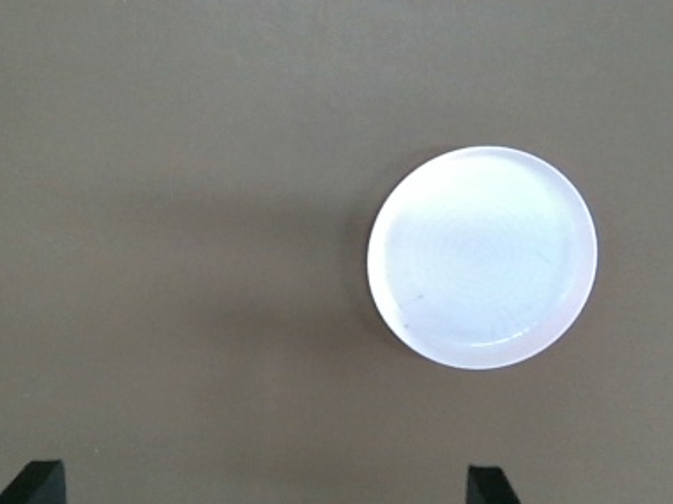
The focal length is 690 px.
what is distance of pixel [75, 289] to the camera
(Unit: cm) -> 57.6 cm
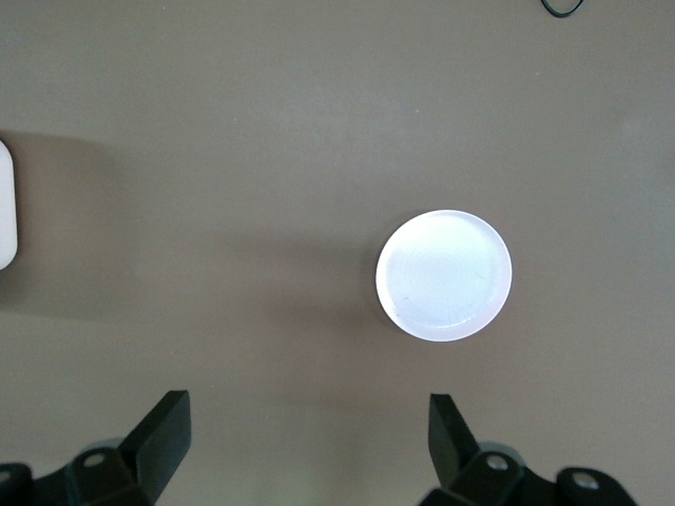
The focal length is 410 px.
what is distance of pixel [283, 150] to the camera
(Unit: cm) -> 54.6 cm
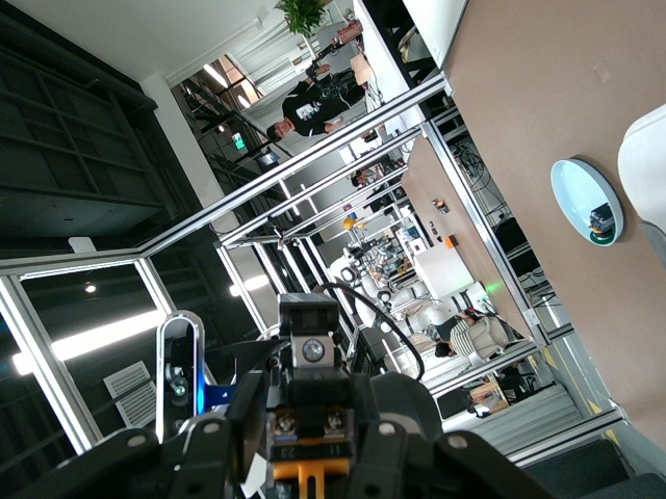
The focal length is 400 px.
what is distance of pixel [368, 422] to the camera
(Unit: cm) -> 12.3 cm
